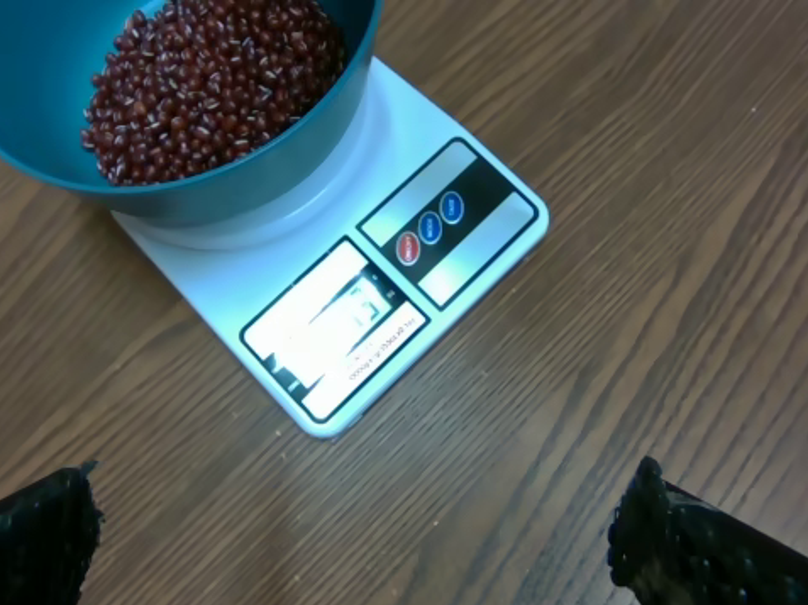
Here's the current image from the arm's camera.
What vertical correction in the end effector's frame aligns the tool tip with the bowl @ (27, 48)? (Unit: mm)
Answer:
69mm up.
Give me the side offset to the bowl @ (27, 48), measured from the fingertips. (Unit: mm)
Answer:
145mm left.
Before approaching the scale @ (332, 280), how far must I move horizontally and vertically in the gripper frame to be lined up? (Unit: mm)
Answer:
15mm left and 27mm down.
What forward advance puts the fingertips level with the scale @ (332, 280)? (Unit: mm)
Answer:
159mm.
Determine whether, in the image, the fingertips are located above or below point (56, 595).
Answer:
Above.
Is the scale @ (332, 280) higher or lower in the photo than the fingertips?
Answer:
Higher.
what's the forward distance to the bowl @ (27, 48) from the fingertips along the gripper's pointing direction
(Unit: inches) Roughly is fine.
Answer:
7in.
